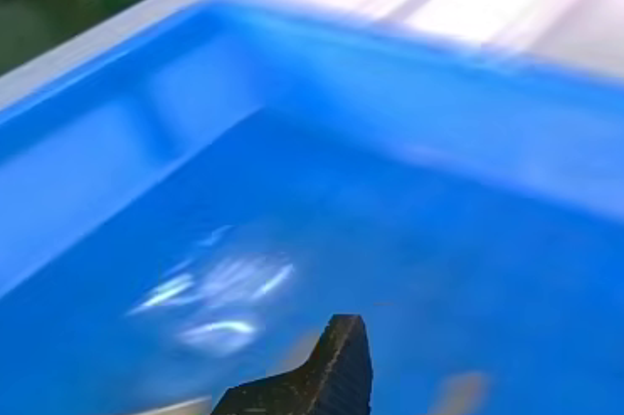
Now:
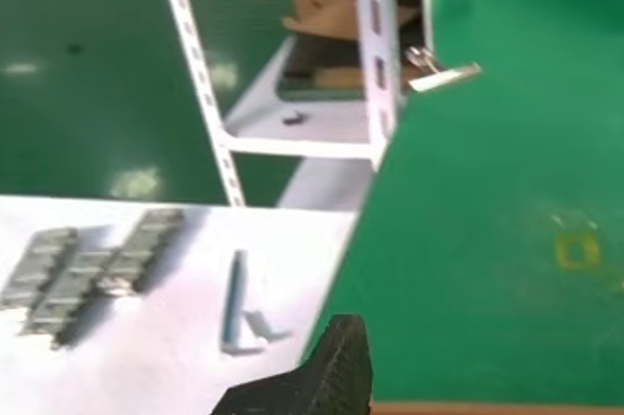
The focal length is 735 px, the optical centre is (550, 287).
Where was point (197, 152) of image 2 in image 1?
hidden
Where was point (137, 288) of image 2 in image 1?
hidden
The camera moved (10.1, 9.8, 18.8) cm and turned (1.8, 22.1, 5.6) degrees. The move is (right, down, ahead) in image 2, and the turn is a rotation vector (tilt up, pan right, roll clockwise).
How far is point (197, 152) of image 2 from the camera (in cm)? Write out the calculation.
Same point in image 1: hidden, so can't triangulate
Depth ≈ 193.6 cm
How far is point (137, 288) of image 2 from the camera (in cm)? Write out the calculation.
Same point in image 1: hidden, so can't triangulate
Depth ≈ 63.5 cm
